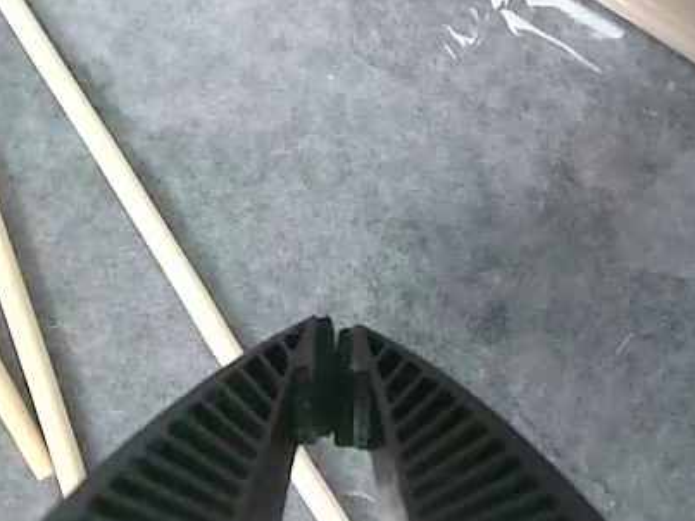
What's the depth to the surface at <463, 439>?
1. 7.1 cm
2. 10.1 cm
2
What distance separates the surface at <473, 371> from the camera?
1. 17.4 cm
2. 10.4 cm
1
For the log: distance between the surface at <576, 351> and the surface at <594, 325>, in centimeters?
0.7 cm
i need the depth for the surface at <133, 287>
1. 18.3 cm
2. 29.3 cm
1
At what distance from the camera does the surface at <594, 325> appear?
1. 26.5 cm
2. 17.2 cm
2
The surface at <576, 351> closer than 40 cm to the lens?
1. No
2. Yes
2
